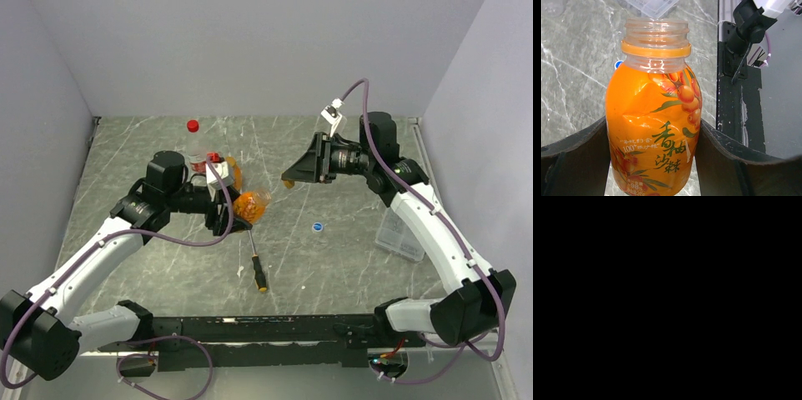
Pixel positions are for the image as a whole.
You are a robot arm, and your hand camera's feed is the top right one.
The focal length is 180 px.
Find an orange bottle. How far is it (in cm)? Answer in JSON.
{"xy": [652, 117], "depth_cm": 9.4}
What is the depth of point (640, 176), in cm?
11.2
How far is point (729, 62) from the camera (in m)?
0.495
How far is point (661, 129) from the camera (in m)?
0.096
